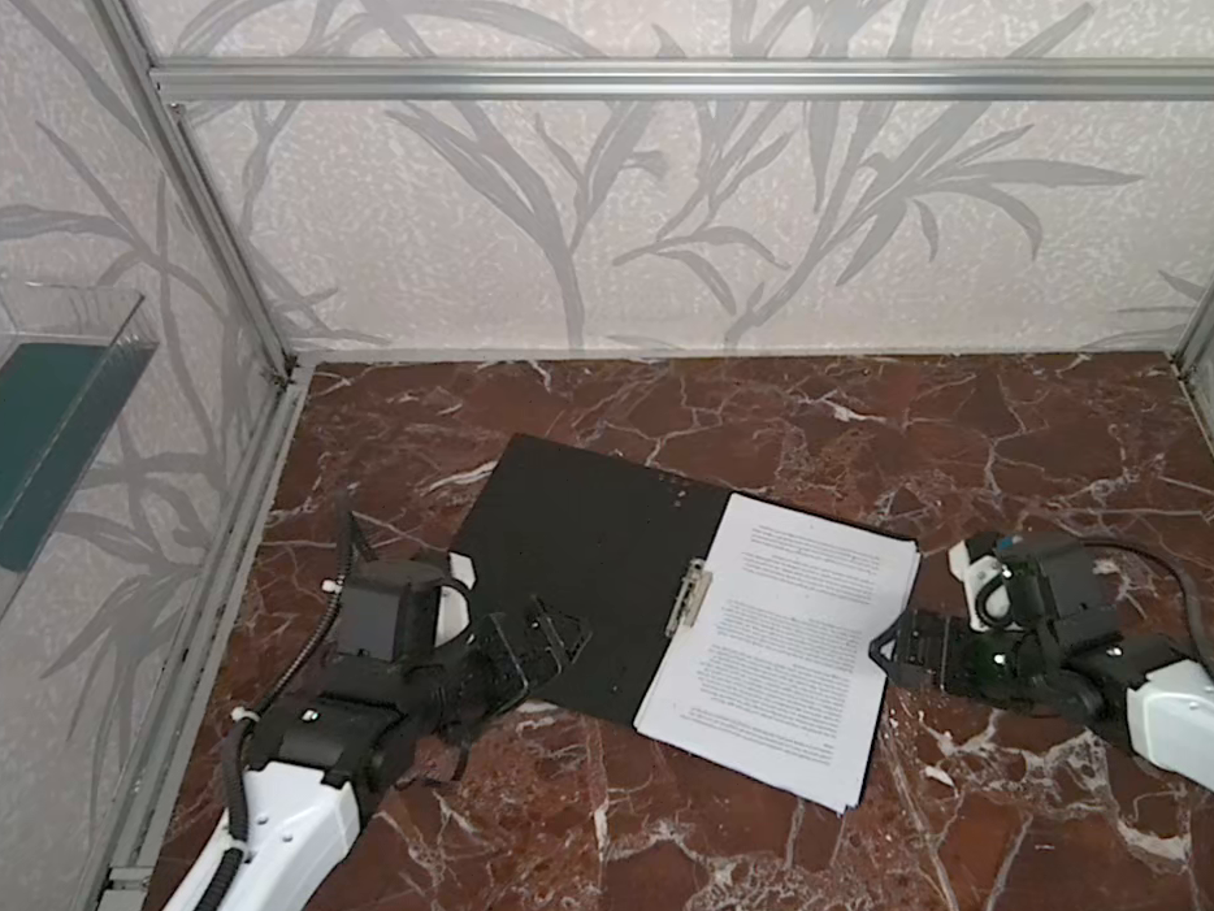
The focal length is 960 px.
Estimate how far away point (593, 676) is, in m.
0.953
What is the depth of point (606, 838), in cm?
85.8
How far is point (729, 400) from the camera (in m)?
1.198
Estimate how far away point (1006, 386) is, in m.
1.216
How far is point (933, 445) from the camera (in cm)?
115.2
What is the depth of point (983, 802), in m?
0.875
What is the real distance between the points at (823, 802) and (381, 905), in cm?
39.6
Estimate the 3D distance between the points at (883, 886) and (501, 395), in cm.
70.5
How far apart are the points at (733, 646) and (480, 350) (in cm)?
55.1
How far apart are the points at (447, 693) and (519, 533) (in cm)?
38.4
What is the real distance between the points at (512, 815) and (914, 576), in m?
0.472
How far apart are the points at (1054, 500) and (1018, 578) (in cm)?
40.9
